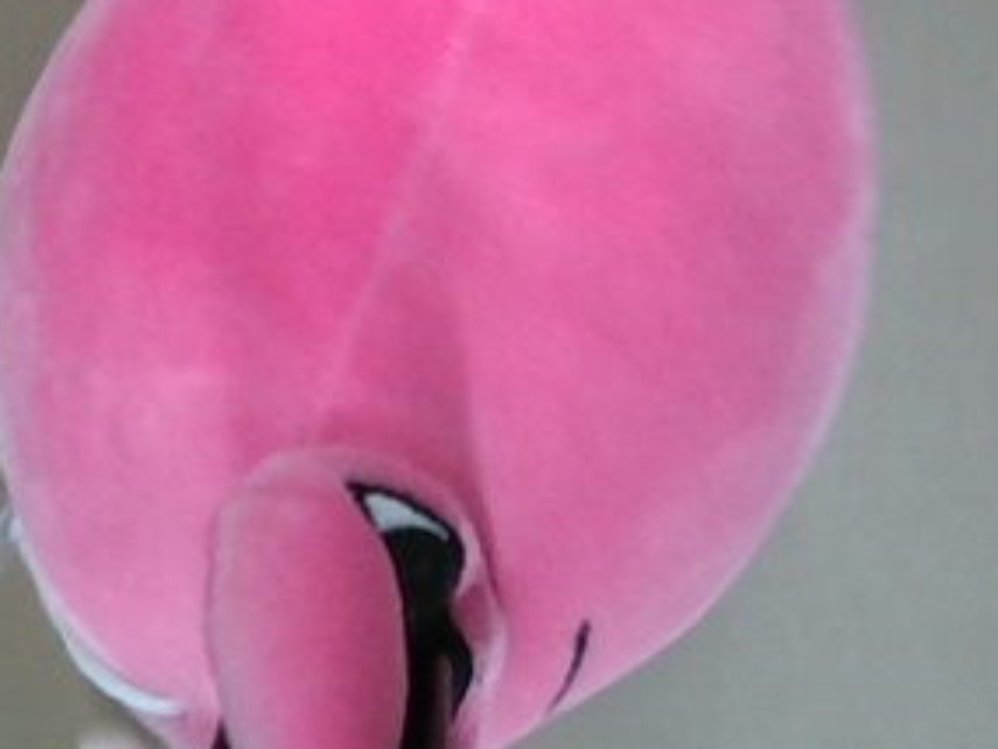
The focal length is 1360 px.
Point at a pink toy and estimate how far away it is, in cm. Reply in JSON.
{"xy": [435, 176], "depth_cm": 23.0}
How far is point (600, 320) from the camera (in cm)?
23.6
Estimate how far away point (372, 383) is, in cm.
21.8
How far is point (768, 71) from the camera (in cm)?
25.8
